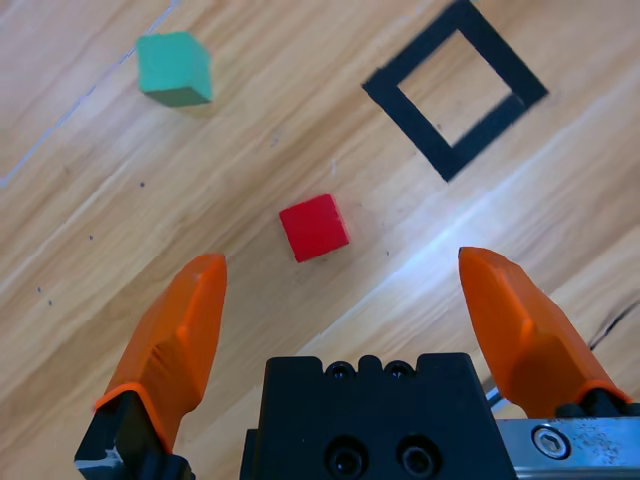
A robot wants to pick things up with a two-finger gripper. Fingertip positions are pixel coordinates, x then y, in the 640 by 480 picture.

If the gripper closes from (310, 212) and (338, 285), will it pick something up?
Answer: No

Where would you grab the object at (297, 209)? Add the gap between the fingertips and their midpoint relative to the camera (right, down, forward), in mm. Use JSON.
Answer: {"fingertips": [[281, 241], [355, 212]], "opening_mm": 62, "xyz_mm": [-1, -13, 311]}

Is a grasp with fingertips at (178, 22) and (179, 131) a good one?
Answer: Yes

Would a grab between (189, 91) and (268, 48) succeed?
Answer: No

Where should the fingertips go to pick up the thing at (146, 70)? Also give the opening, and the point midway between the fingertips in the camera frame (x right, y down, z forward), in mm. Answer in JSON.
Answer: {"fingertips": [[183, 27], [187, 126]], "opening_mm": 78, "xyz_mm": [-107, -133, 313]}

